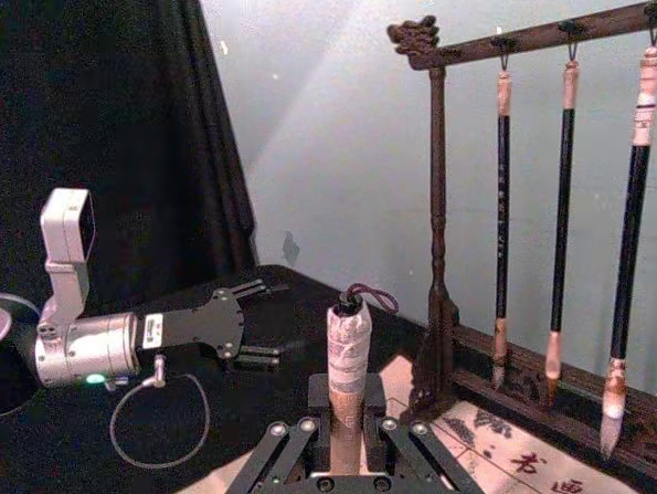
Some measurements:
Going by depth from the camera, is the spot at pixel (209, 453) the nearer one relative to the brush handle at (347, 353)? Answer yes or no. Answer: No
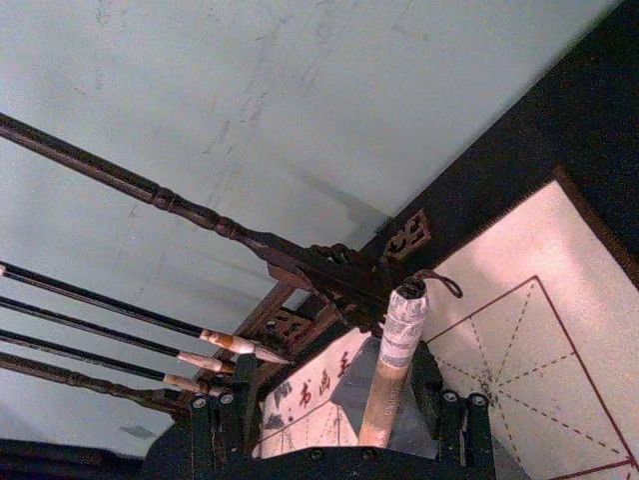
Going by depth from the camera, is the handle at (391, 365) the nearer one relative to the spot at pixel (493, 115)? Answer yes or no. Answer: Yes
